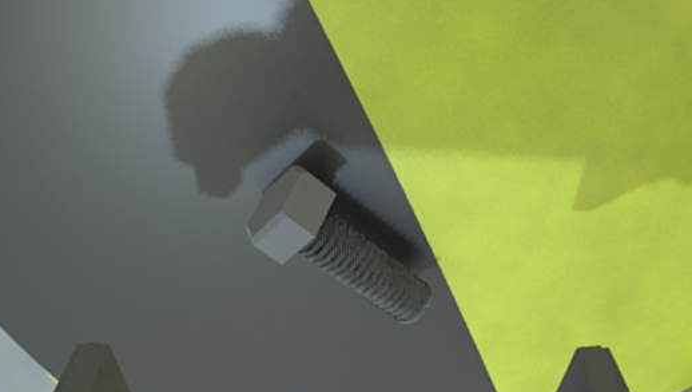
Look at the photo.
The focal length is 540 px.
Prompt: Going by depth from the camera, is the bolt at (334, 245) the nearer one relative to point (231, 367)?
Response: Yes

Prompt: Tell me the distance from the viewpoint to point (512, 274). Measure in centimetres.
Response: About 18.1 cm.

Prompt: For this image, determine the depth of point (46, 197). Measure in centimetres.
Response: 17.1 cm from the camera.

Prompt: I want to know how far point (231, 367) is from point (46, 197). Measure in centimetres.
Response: It's about 10.5 cm.

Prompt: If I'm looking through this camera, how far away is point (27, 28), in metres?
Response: Looks like 0.134 m.

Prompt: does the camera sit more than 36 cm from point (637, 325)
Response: No

